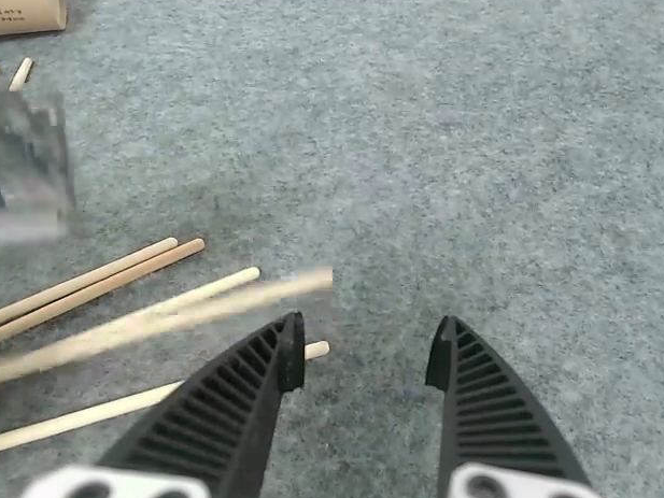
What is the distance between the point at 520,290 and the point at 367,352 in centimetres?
6.9

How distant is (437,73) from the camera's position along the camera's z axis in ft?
0.91

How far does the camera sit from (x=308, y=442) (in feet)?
0.56

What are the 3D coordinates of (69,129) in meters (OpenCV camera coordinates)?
(-0.135, -0.061, 0.250)

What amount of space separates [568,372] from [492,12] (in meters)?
0.23

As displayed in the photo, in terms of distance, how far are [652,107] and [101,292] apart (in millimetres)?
286

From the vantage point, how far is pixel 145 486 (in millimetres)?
70

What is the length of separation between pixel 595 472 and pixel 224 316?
14.3 cm

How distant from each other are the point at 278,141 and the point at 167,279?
0.09 m

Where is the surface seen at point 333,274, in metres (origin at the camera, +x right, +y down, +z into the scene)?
(0.000, 0.011, 0.206)

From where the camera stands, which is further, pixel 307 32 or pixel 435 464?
pixel 307 32

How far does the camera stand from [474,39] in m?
0.29

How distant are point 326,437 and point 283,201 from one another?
0.10m

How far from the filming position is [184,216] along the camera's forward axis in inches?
8.71

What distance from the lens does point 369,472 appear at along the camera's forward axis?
6.56 inches

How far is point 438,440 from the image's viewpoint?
17.2 centimetres

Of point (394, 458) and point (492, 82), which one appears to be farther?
point (492, 82)

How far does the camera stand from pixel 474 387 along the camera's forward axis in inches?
4.27

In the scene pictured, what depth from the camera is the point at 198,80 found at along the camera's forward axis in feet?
0.89

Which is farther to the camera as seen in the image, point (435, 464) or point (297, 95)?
point (297, 95)

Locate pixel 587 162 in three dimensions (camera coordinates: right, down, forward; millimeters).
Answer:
(124, -42, 240)
